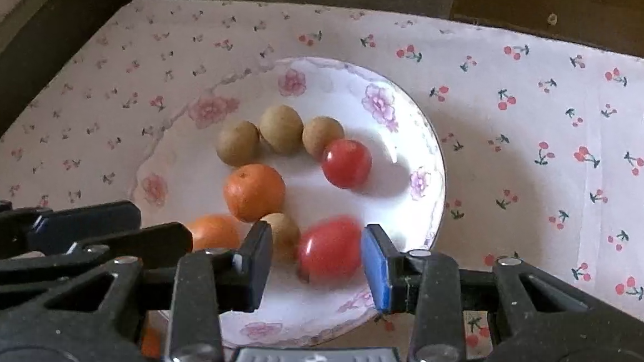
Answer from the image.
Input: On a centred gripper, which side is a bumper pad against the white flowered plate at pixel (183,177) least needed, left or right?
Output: right
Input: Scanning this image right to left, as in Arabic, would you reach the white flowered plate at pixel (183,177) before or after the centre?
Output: after
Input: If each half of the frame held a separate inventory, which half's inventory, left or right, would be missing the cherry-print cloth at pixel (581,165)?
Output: left
